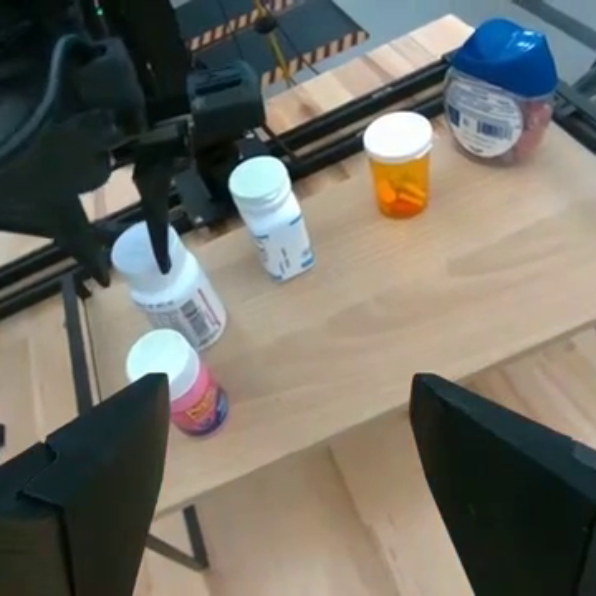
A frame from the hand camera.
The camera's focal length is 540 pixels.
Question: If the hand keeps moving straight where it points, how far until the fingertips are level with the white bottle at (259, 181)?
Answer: 26.1 centimetres

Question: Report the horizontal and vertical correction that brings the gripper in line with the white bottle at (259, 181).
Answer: left 0.2 centimetres; up 0.7 centimetres

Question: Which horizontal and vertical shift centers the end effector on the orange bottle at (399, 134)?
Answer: right 9.4 centimetres; up 3.5 centimetres

